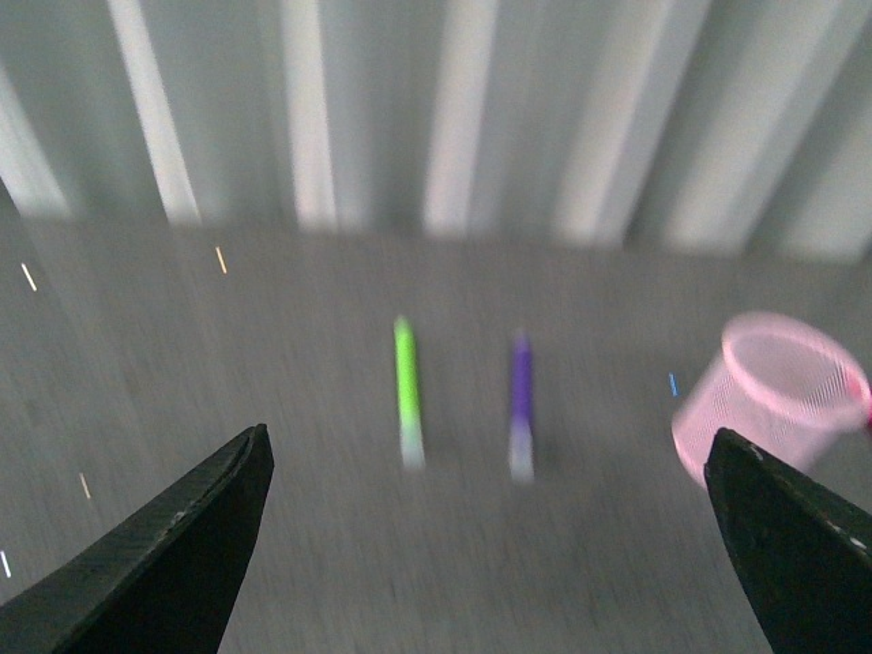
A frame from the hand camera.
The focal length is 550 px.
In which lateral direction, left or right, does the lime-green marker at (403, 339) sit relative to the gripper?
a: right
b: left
b

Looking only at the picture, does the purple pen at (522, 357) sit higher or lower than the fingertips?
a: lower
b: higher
b

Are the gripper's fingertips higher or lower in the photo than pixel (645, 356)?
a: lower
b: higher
a

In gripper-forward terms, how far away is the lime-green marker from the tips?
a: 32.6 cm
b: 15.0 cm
a

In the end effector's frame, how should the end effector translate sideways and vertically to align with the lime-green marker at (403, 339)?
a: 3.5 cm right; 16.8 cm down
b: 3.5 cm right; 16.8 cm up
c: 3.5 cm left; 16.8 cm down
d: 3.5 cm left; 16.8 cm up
c

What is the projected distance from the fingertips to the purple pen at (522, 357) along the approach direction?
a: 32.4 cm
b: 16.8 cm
a

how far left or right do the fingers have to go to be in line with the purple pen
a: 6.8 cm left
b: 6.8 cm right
b

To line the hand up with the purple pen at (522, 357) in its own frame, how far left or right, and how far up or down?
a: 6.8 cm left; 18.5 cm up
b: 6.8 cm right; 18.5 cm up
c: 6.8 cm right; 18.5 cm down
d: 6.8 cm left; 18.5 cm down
c

